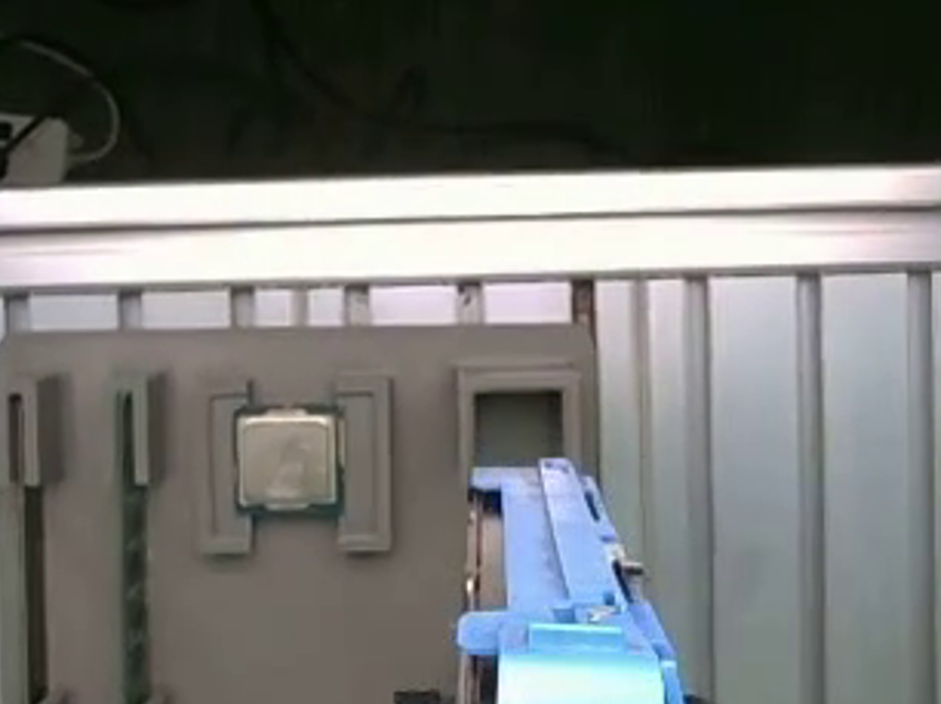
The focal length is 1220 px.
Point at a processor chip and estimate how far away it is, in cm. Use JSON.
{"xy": [284, 459], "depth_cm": 40.8}
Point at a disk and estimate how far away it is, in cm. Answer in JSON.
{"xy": [567, 640], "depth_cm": 13.8}
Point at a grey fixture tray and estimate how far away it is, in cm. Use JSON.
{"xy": [90, 601], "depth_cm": 41.8}
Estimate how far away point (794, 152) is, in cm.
128.1
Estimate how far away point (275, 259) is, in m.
0.427
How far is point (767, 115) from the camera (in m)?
1.280
